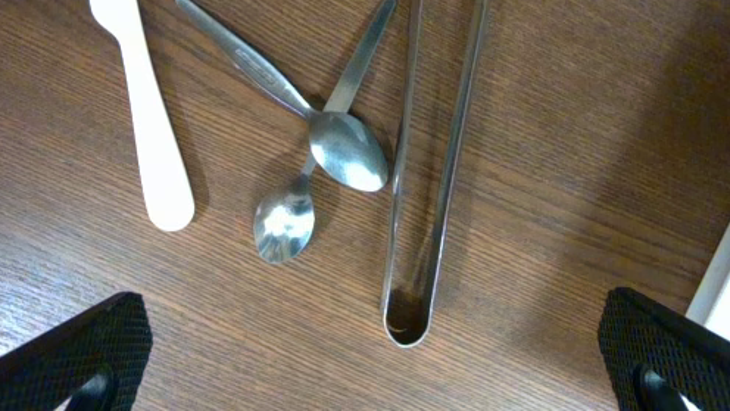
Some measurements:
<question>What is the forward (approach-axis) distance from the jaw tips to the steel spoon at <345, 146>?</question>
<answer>Still 0.127m.</answer>
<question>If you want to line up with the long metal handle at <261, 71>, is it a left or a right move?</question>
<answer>Easy: left.</answer>
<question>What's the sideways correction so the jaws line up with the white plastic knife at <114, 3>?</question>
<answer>Roughly 0.125m to the left.</answer>
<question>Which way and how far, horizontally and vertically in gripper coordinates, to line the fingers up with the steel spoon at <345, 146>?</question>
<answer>The gripper should go 0.014m to the left and 0.024m down.</answer>
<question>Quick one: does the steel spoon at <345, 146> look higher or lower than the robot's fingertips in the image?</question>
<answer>The steel spoon at <345, 146> is higher in the image.</answer>
